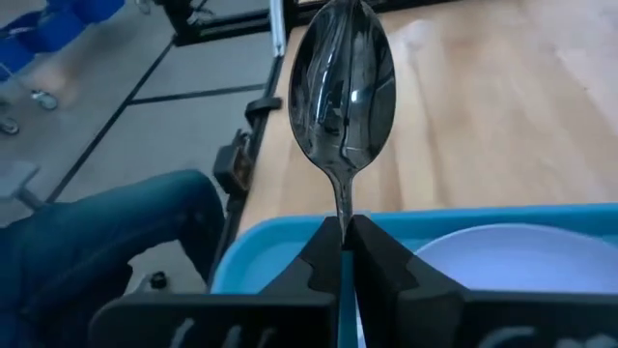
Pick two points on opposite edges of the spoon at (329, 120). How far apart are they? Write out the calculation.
Physical span ≈ 3.5 cm
Opposite edges: (290, 120), (392, 120)
Span in the image = 392 − 290 = 102 px
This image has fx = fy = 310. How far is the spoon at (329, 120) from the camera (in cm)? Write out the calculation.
Depth = focal length × physical span / span in the image = 310 × 3.5 / 102 = 10.6 cm
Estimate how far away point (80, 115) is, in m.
2.533
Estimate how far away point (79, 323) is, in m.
0.571
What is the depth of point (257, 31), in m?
0.699
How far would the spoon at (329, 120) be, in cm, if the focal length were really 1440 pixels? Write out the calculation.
Depth = focal length × physical span / span in the image = 1440 × 3.5 / 102 = 49.4 cm
